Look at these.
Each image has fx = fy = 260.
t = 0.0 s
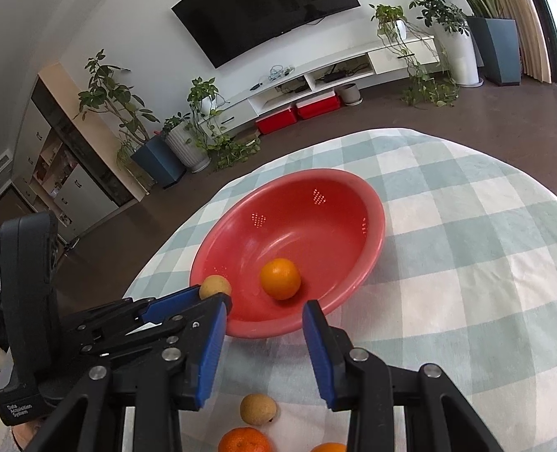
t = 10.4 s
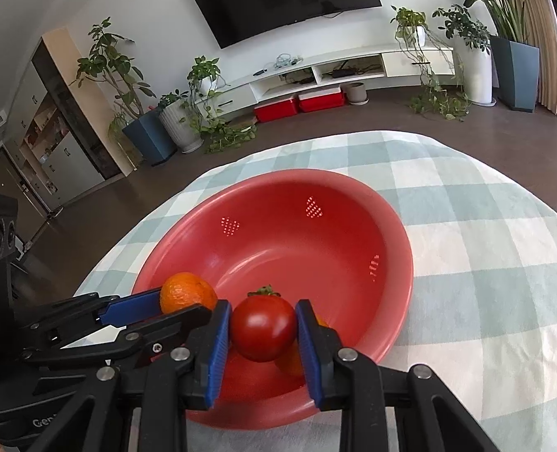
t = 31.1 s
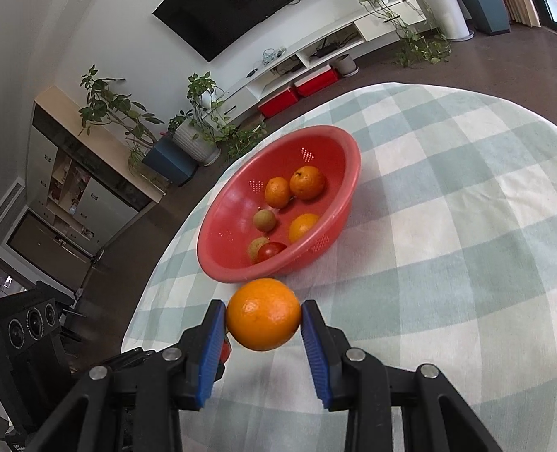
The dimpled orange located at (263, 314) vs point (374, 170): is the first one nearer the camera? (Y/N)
Y
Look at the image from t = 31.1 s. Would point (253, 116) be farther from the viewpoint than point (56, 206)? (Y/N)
N
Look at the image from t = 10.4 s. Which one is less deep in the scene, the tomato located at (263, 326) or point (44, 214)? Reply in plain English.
The tomato located at (263, 326).
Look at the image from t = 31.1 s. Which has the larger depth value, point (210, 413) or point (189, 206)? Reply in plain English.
Point (189, 206) is deeper.
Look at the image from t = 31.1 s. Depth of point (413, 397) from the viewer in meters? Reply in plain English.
About 0.06 m from the camera.
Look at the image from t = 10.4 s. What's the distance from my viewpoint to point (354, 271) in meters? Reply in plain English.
Somewhere near 0.18 m.
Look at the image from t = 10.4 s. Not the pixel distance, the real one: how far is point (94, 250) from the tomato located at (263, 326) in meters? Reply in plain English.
2.13 m or so.
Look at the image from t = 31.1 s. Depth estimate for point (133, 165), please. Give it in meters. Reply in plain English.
Its depth is about 2.68 m.
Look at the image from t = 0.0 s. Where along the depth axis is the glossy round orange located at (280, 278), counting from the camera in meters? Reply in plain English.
0.23 m from the camera.
